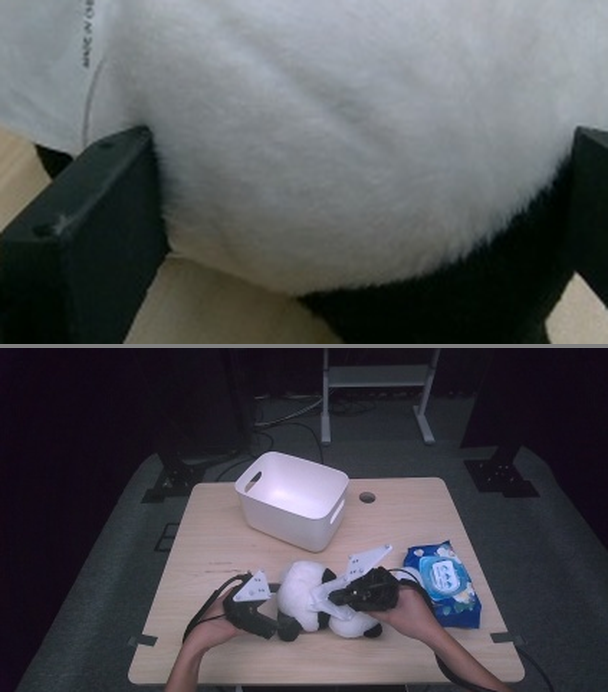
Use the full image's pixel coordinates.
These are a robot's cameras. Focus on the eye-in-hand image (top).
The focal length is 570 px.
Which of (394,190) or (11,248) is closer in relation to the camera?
(11,248)

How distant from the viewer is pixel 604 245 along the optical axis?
0.088 metres

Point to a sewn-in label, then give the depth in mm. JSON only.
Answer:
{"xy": [35, 32], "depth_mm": 96}

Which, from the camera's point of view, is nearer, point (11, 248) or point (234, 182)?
point (11, 248)

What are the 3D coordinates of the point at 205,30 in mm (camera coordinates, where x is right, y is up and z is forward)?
(-14, 20, 81)

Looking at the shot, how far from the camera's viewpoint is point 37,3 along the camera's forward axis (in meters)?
0.093

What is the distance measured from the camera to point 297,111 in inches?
3.18

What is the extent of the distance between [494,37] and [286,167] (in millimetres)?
43

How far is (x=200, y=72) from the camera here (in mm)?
83

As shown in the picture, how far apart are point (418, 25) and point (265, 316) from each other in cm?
12.0

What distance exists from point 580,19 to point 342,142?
0.047 m

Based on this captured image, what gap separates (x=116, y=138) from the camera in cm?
8.9

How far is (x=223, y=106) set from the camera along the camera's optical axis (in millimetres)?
83

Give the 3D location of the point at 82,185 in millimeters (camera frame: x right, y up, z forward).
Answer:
(-29, -2, 75)

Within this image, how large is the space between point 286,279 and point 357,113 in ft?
0.107

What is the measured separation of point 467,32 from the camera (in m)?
0.084

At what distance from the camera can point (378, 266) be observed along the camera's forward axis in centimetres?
9.1
